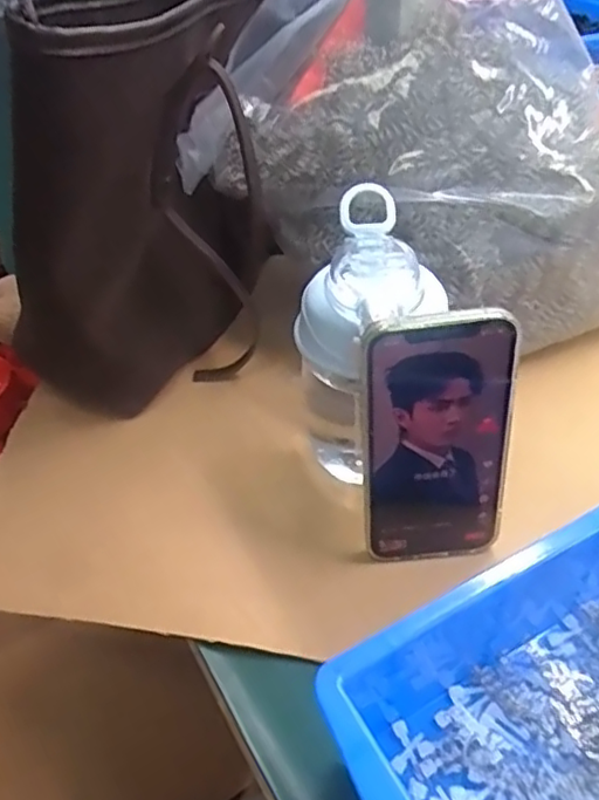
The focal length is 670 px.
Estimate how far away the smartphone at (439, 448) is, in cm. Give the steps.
Opposite edges: (439, 314), (439, 557)
Physical size across the view ≈ 12.4 cm
Apparent size = 557 − 314 = 243 px
Depth = focal length × physical size / apparent size = 670 × 12.4 / 243 = 34.2 cm
